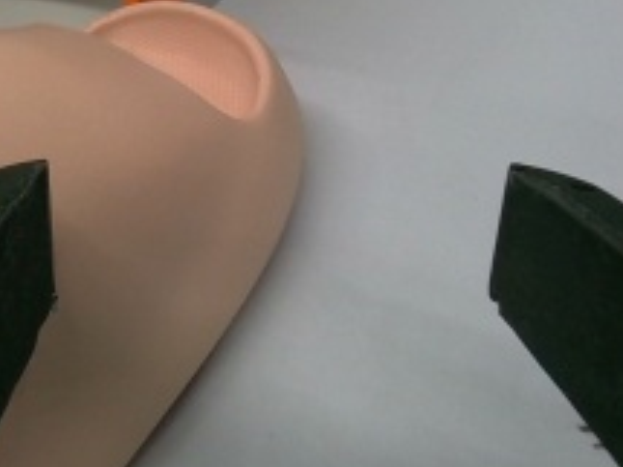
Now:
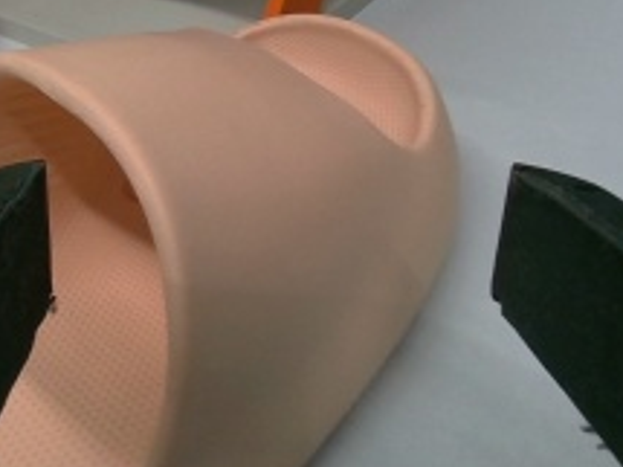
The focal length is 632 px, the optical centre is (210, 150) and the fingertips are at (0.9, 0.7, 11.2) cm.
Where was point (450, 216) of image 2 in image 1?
[291, 179]
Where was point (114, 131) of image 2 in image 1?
out of view
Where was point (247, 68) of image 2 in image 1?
[74, 57]
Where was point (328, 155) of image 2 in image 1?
[153, 132]
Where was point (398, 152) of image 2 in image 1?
[231, 124]
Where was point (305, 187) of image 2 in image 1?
[127, 165]
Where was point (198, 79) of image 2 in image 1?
[17, 72]
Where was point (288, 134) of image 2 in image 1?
[110, 117]
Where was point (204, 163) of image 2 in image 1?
[15, 153]
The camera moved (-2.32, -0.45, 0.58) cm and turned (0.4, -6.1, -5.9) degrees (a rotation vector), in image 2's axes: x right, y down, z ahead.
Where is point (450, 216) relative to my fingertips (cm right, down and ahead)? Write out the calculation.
Same point in image 1: (291, 179)
Lens distortion: small
Corrected for the turn = (291, 179) rotated by (-0.4, 6.1, 5.9) degrees = (357, 196)
Shift in x = 357 − 450 = -93 px
Pixels from centre = 357 − 210 = 147 px
Depth = (focal length × move right − pixels from centre × move ahead) / shift = (632 × (-2.32) − 147 × 0.58) / (-93) = (-1466.24 − 85.26) / (-93) = -1551.5 / (-93) = 16.7 cm
Right of the camera = (x − centre x) × depth / focal length = (450 − 210) × 16.7 / 632 = 6.3 cm
Down from the camera = (y − centre y) × depth / focal length = (216 − 150) × 16.7 / 632 = 1.7 cm
Offset = (right, down, depth) − fingertips = (6.3, 1.7, 16.7) − (0.9, 0.7, 11.2) = (5.4, 1.0, 5.5) cm
Between the fingers? no
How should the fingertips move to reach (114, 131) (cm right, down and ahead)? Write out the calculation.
Same point in image 1: out of view, so can't triangulate
Depth ≈ 11.3 cm
Right of the camera = (x − centre x) × depth / focal length = (114 − 210) × 11.3 / 632 = -1.7 cm
Down from the camera = (y − centre y) × depth / focal length = (131 − 150) × 11.3 / 632 = -0.3 cm
Offset = (right, down, depth) − fingertips = (-1.7, -0.3, 11.3) − (0.9, 0.7, 11.2) = (-2.6, -1.0, 0.1) cm
Between the fingers? maybe
